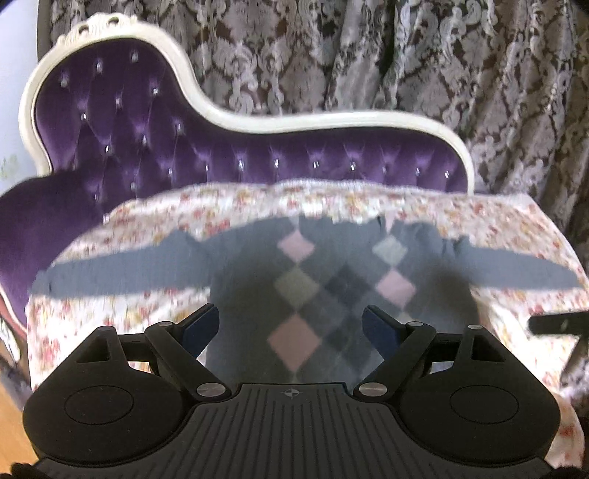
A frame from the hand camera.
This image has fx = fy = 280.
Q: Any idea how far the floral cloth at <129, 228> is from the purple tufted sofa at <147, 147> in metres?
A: Straight line: 0.22 m.
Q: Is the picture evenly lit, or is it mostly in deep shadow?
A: It is fairly evenly lit, with most of the scene easy to see.
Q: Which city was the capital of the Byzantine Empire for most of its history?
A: Constantinople was its capital for most of its history.
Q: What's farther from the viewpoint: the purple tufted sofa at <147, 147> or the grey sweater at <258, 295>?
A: I'd go with the purple tufted sofa.
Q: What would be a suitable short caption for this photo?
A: Argyle sweater laid out for a robot gripper
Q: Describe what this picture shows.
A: A grey sweater with a diamond pattern lies spread out on a floral cloth in front of a purple tufted backrest, with black gripper parts in the foreground.
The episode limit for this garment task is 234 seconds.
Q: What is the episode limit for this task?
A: 234 seconds
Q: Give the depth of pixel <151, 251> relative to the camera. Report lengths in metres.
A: 0.44 m, roughly.
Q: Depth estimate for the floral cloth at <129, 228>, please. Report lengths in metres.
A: It's 0.51 m away.
